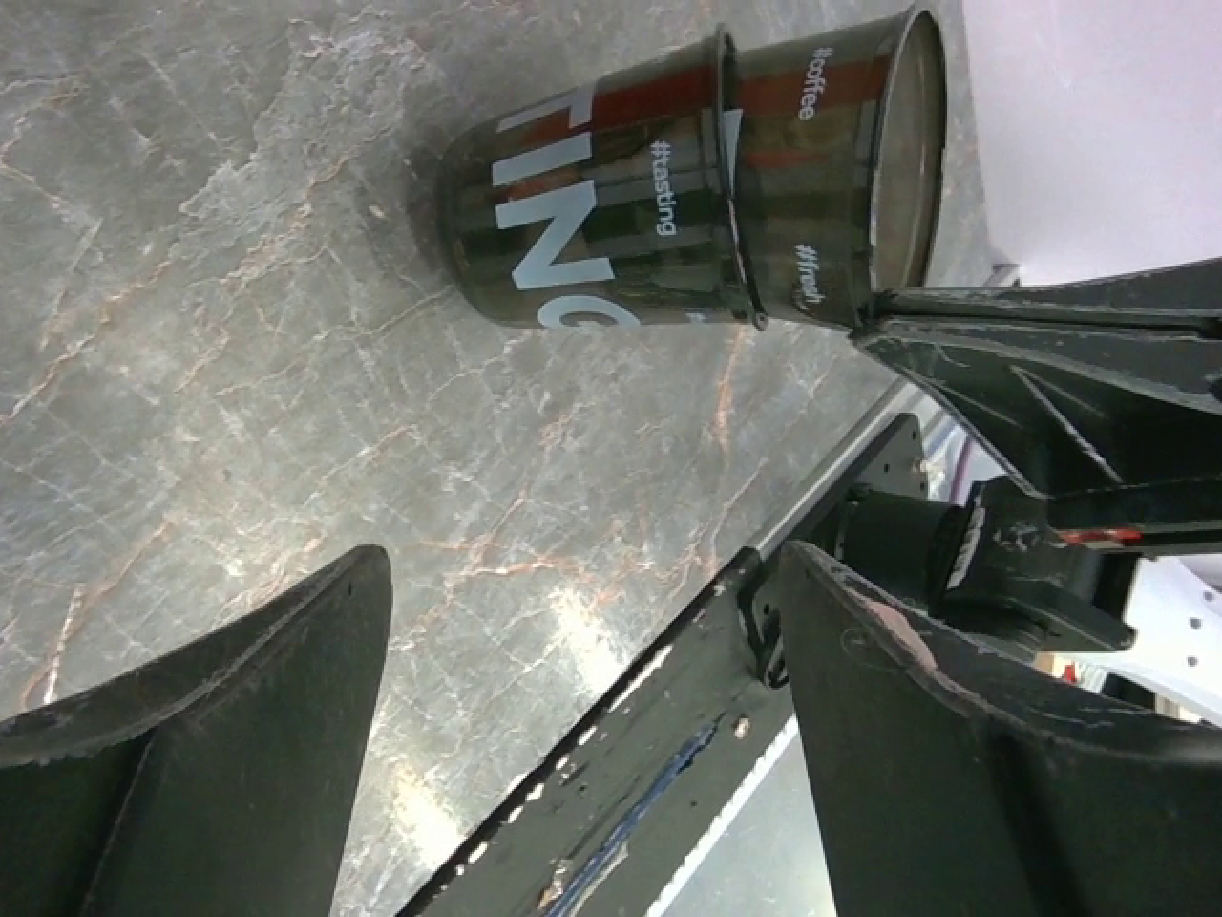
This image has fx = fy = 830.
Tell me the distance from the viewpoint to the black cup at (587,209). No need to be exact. 23cm.
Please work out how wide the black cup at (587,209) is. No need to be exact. 7cm.
